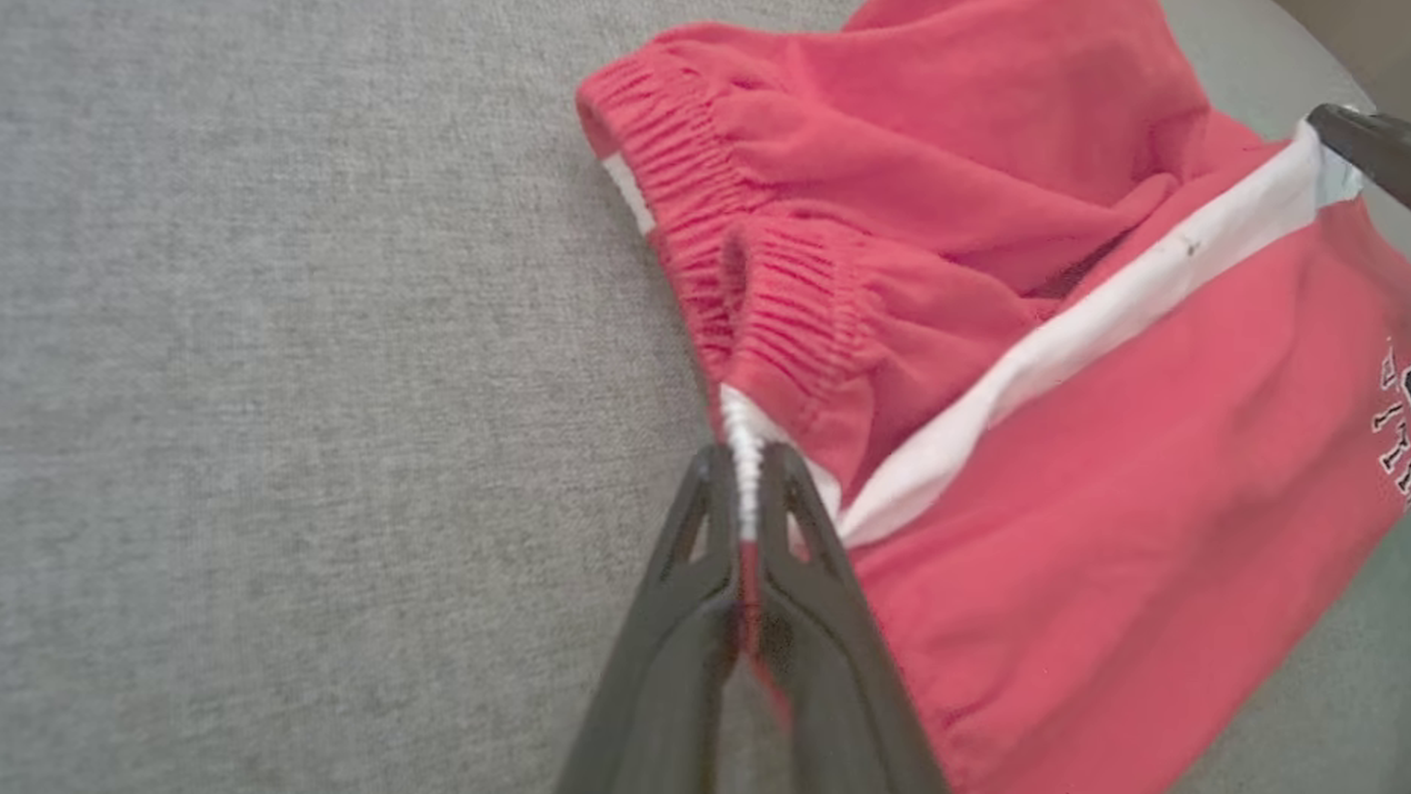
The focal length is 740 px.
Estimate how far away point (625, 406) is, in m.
0.139
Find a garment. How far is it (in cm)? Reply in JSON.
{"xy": [1132, 503], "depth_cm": 12.6}
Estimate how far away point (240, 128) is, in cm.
12.8
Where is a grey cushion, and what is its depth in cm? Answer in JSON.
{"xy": [237, 390], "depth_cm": 11.2}
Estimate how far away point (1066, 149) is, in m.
0.179
